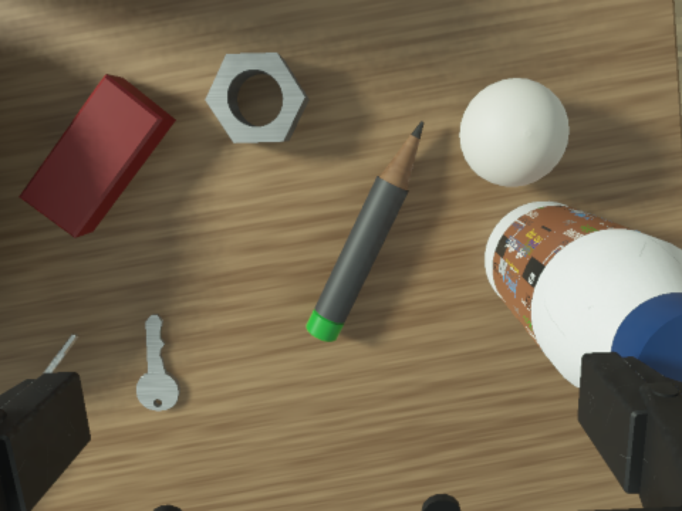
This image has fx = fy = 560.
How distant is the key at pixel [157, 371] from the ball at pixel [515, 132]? Just about 180 millimeters.
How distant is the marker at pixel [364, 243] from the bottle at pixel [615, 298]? Just about 107 millimeters.
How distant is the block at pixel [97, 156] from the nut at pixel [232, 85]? Just about 58 millimeters.
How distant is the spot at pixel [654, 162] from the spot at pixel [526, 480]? Just about 156 millimeters.
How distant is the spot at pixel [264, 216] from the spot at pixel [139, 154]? Just about 53 millimeters.
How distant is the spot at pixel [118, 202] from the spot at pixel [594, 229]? Just about 186 millimeters.
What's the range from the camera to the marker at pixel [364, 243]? About 224 millimeters.
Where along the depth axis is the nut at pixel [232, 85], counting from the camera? About 216 millimeters from the camera.
